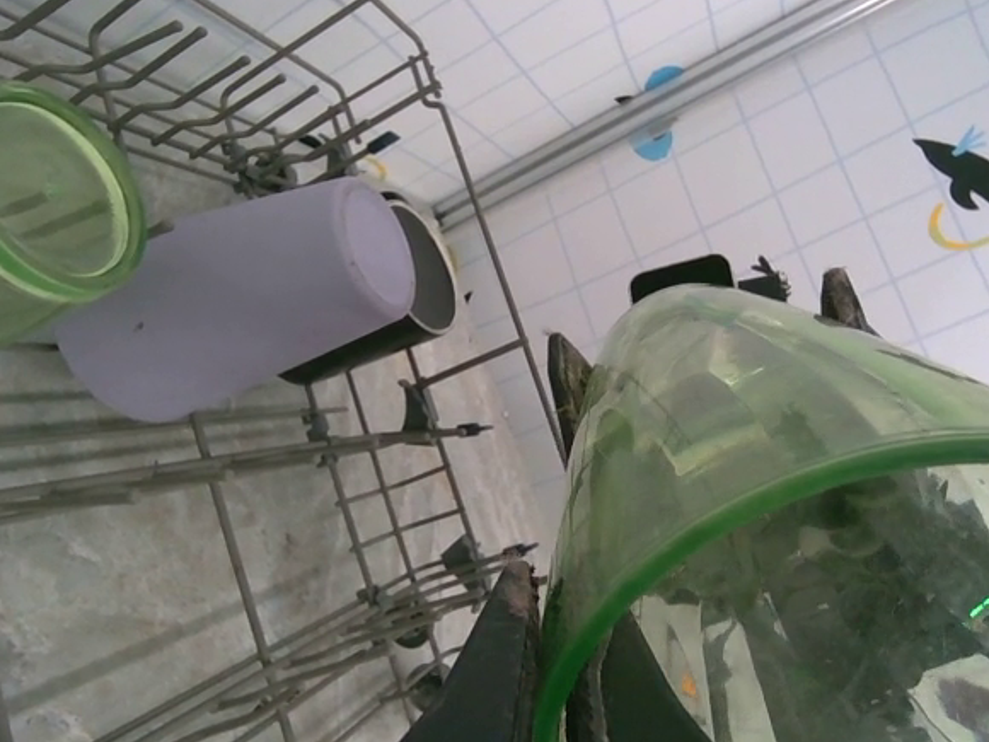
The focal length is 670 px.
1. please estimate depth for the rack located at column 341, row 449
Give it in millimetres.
~412 mm
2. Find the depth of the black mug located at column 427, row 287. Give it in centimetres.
~37.7 cm
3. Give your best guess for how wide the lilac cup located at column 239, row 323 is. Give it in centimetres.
~7.2 cm
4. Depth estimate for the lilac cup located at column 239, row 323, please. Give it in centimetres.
~25.8 cm
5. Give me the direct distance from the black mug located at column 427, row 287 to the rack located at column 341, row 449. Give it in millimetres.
~118 mm
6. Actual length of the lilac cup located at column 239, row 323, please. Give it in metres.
~0.144 m
